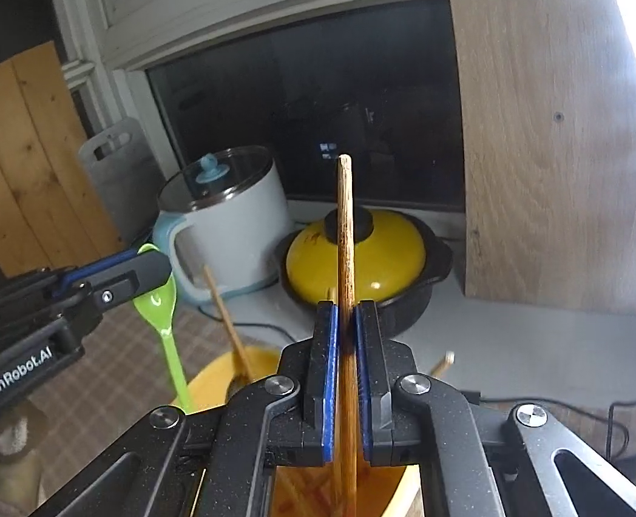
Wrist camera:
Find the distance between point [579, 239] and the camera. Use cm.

29.4 cm

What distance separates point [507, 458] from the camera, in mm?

64 mm

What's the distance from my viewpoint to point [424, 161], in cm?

46.8 cm

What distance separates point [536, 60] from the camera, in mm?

235 mm

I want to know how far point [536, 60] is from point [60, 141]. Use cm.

71.0 cm

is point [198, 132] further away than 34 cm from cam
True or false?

true

